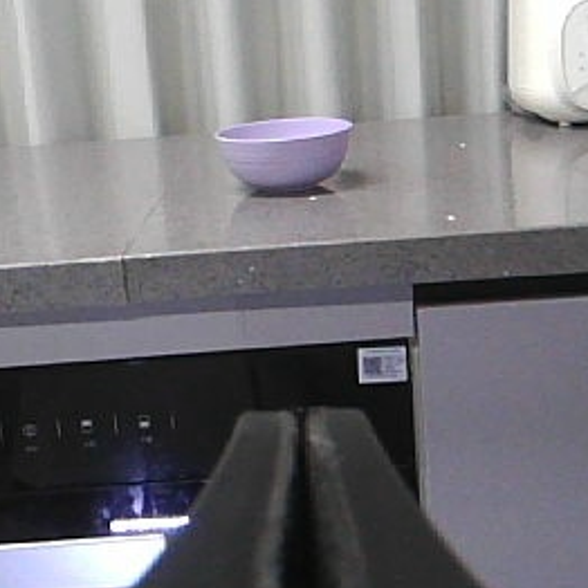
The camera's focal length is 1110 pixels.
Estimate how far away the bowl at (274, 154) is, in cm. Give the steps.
Physical size: about 11.4 cm
Endpoints: (223, 154), (344, 154)
Size in the image = 344 - 223 = 121 px
Depth = focal length * physical size / size in the image = 1110 * 11.4 / 121 = 104.6 cm
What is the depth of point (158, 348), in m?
0.90
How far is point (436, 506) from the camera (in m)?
0.93
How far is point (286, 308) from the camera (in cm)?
89.2
